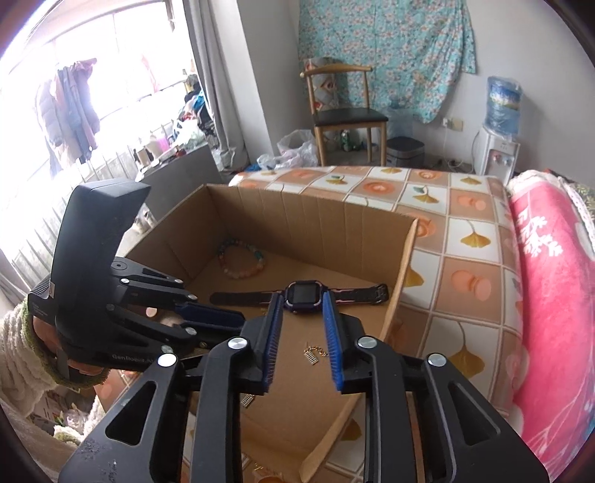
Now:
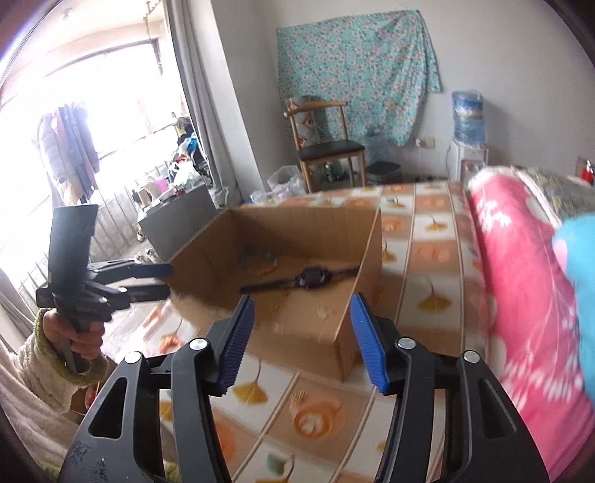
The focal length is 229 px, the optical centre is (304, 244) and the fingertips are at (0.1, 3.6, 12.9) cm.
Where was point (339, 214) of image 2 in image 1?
[352, 214]
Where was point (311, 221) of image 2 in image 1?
[310, 218]
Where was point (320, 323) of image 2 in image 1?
[308, 368]
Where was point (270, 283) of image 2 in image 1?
[247, 295]
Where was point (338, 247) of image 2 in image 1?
[346, 260]
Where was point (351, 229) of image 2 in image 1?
[368, 237]
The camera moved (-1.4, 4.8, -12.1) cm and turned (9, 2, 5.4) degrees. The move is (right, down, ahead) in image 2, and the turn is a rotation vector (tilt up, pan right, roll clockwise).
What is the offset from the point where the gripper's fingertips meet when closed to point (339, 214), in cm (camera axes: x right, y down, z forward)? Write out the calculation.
Same point in image 1: (352, 214)
Lens distortion: small
Corrected for the turn = (352, 214) rotated by (-9, -2, -5.4) degrees = (342, 246)
Shift in y = 246 - 214 = 32 px
Pixels from centre = 246 - 244 = 2 px
Depth = (focal length · move down - pixels from centre · move ahead) / shift = (229 · 4.8 - 2 · (-12.1)) / 32 = (1099.2 - (-24.2)) / 32 = 1123.4 / 32 = 35.1 cm
Right of the camera = (x - centre x) · depth / focal length = (339 - 304) · 35.1 / 229 = 5.4 cm
Down from the camera = (y - centre y) · depth / focal length = (214 - 244) · 35.1 / 229 = -4.6 cm
From the fingertips = (right, down, depth) - fingertips = (5.4, -4.6, 35.1) - (0.1, 3.6, 12.9) = (5.3, -8.2, 22.2) cm
Would the fingertips close on that exact spot? no
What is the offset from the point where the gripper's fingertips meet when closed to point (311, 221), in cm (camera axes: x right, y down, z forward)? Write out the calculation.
Same point in image 1: (310, 218)
Lens distortion: small
Corrected for the turn = (310, 218) rotated by (-9, -2, -5.4) degrees = (301, 254)
Shift in y = 254 - 221 = 33 px
Pixels from centre = 254 - 244 = 10 px
Depth = (focal length · move down - pixels from centre · move ahead) / shift = (229 · 4.8 - 10 · (-12.1)) / 33 = (1099.2 - (-121)) / 33 = 1220.2 / 33 = 37.0 cm
Right of the camera = (x - centre x) · depth / focal length = (311 - 304) · 37.0 / 229 = 1.1 cm
Down from the camera = (y - centre y) · depth / focal length = (221 - 244) · 37.0 / 229 = -3.7 cm
From the fingertips = (right, down, depth) - fingertips = (1.1, -3.7, 37.0) - (0.1, 3.6, 12.9) = (1.0, -7.3, 24.1) cm
Would the fingertips close on that exact spot? no
